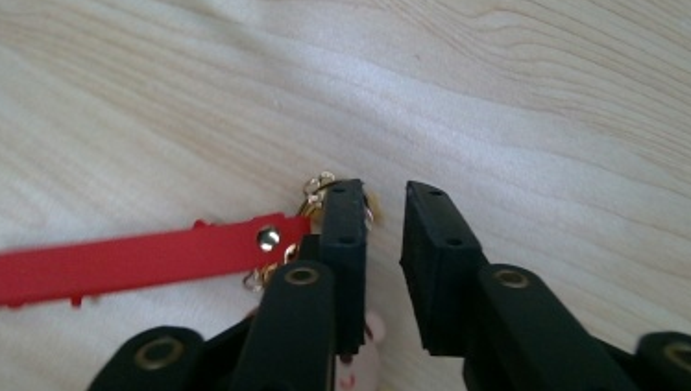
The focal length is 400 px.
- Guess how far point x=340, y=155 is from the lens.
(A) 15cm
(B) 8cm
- A
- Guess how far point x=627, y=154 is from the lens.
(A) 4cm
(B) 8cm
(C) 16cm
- C
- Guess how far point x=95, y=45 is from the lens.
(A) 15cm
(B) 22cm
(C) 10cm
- A
